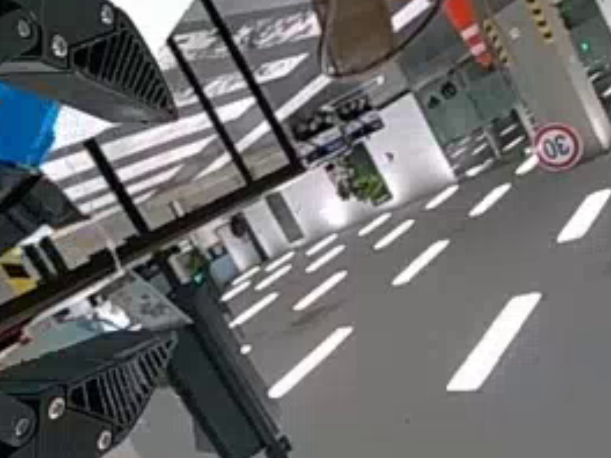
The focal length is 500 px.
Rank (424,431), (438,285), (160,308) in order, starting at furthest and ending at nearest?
1. (438,285)
2. (424,431)
3. (160,308)

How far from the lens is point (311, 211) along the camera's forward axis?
33.547 feet

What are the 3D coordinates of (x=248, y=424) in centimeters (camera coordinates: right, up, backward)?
(-22.2, -78.3, -202.5)

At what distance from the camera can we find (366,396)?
399.1cm

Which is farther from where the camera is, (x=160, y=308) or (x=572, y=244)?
(x=572, y=244)

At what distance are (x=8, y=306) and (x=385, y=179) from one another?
9104 millimetres

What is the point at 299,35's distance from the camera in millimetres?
3716

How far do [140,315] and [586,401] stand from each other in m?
2.362

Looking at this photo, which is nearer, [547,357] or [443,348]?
[547,357]

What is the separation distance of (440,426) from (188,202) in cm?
549.1

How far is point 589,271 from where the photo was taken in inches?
153.74

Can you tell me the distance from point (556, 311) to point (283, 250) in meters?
7.248

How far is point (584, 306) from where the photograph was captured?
3.469m

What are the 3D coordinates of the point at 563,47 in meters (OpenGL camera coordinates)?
(3.770, 2.662, -6.992)

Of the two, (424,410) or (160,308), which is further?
(424,410)

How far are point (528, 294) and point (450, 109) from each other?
21.295ft

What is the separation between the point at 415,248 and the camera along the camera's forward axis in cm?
736.9

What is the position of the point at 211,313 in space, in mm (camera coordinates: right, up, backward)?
(-368, -337, -2033)

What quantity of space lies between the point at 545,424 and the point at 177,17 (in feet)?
9.204

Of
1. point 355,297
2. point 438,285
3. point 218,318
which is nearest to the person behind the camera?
point 218,318

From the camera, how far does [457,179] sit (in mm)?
9952

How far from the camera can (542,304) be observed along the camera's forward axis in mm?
3838

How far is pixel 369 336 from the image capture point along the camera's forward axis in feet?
16.844
